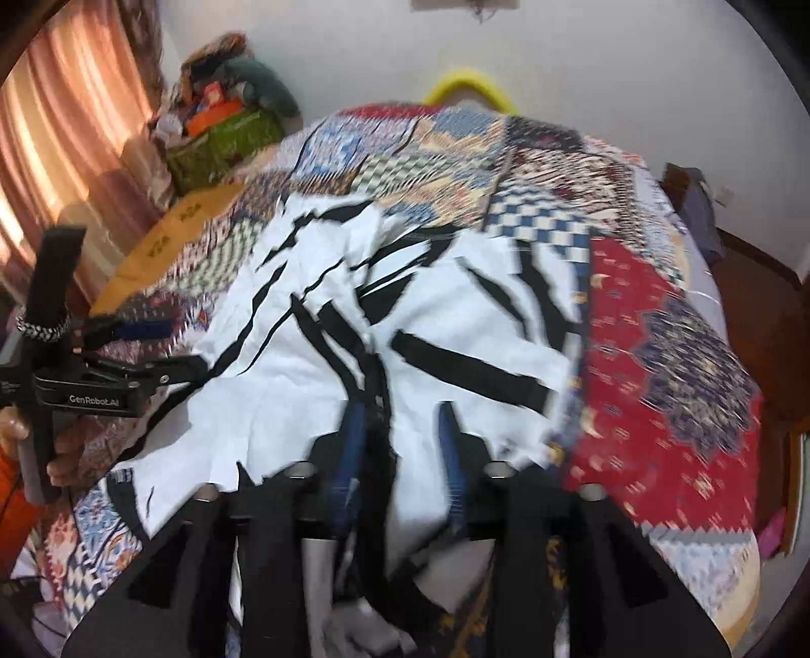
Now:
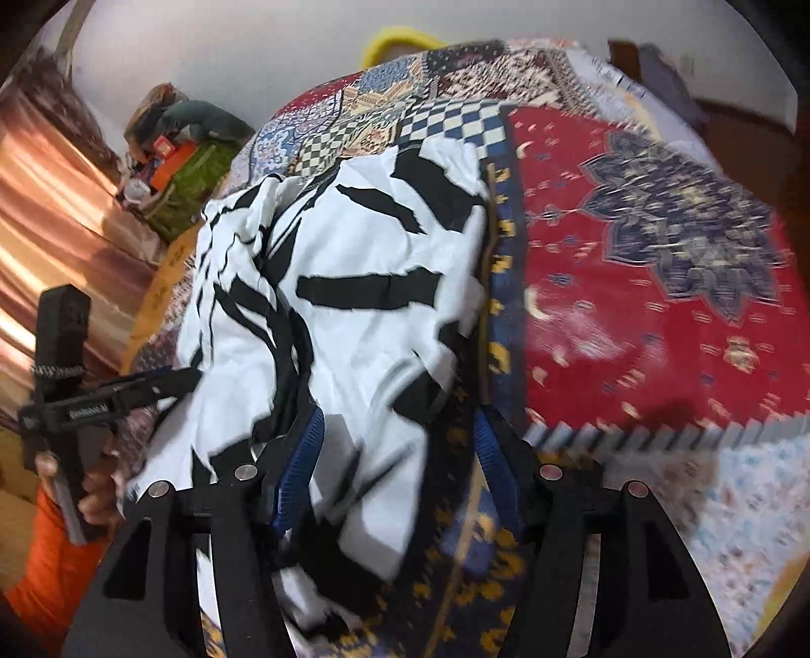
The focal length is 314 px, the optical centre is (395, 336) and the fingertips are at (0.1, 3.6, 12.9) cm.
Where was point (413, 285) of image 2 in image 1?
[522, 388]
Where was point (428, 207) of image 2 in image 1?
[542, 322]
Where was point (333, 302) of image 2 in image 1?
[431, 369]
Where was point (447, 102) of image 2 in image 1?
[537, 195]
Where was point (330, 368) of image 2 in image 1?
[418, 430]
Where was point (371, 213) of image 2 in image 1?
[489, 306]
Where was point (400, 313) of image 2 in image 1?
[503, 407]
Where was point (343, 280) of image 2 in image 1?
[448, 353]
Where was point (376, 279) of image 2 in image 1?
[483, 367]
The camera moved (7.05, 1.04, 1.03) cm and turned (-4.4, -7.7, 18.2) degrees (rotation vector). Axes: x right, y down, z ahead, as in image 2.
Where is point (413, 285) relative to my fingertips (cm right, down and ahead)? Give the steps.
Match in image 1: (522, 388)
Lens distortion: small
Corrected for the turn = (522, 388) rotated by (4.4, 7.7, -18.2) degrees = (580, 315)
Disparity in x = 580 - 413 = 167 px
Pixels from centre = 580 - 395 = 185 px
Depth = (focal length · move right - pixels from centre · move ahead) / disparity = (314 · 7.05 - 185 · 1.03) / 167 = (2213.7 - 190.55) / 167 = 2023.15 / 167 = 12.1 cm
Right of the camera = (x - centre x) · depth / focal length = (413 - 395) · 12.1 / 314 = 0.7 cm
Down from the camera = (y - centre y) · depth / focal length = (285 - 336) · 12.1 / 314 = -2.0 cm
From the fingertips = (right, down, depth) - fingertips = (0.7, -2.0, 12.1) - (0.1, 3.6, 12.9) = (0.6, -5.6, -0.8) cm
Between the fingers? no
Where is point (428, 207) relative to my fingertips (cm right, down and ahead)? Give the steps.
Match in image 1: (542, 322)
Lens distortion: too large to triangulate
Depth ≈ 12.6 cm
Right of the camera ≈ 1.4 cm
Down from the camera ≈ -5.5 cm
From the fingertips = (right, down, depth) - fingertips = (1.4, -5.5, 12.6) - (0.1, 3.6, 12.9) = (1.3, -9.1, -0.3) cm
Between the fingers? no
